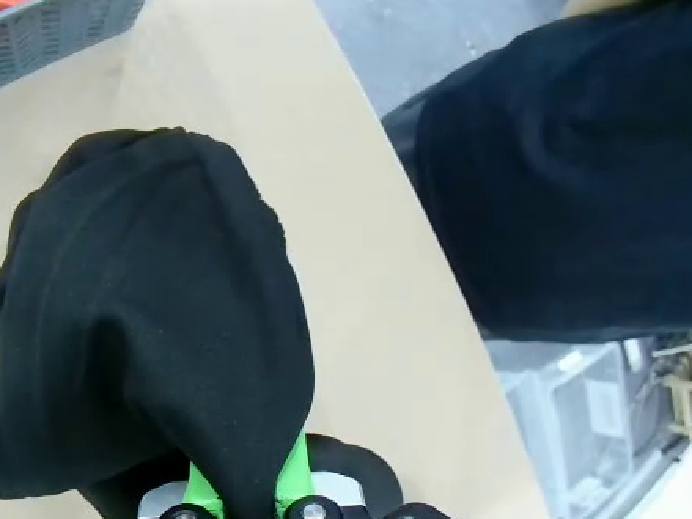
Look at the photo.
The black cloth at (147, 332) lies at a distance from the surface at (57, 139) of about 34.6 cm.
The surface at (299, 455) and the surface at (626, 11) sit about 48.3 cm from each other.
Measured from the camera, the closer of the surface at (57, 139) and the black cloth at (147, 332) is the black cloth at (147, 332).
